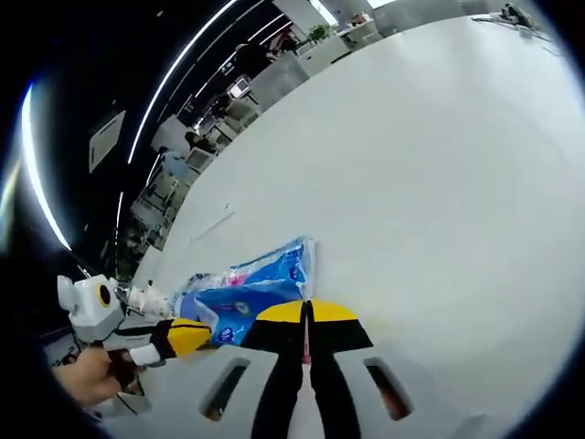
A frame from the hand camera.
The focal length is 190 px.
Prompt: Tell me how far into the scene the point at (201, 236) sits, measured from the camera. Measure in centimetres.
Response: 41.9 centimetres.

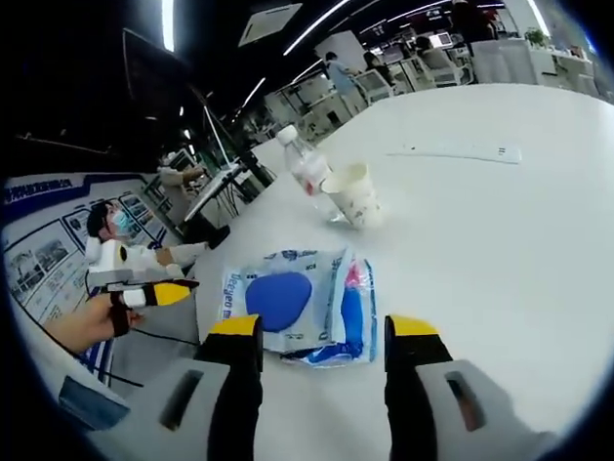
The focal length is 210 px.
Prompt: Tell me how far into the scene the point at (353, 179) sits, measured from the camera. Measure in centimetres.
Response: 27.7 centimetres.

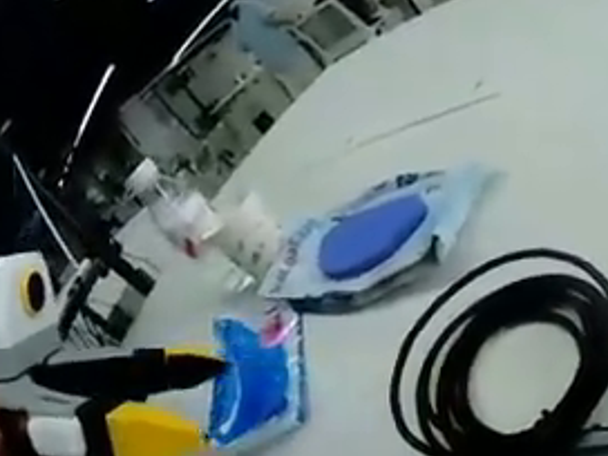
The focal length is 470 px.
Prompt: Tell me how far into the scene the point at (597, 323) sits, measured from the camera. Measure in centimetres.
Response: 16.2 centimetres.

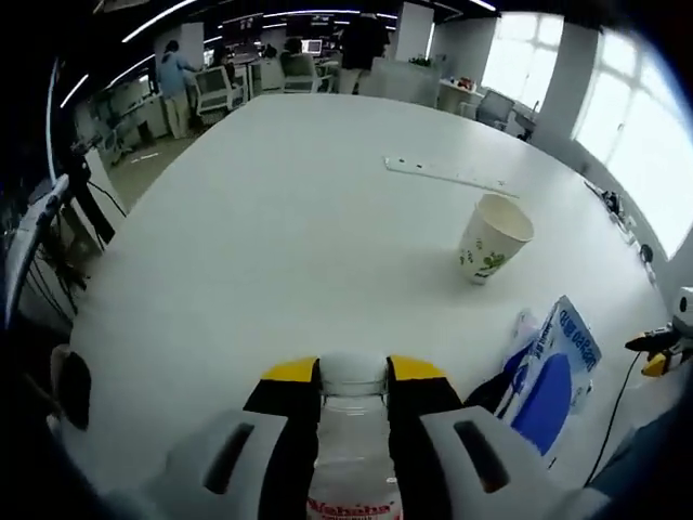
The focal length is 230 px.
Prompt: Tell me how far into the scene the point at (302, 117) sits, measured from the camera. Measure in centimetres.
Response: 50.6 centimetres.

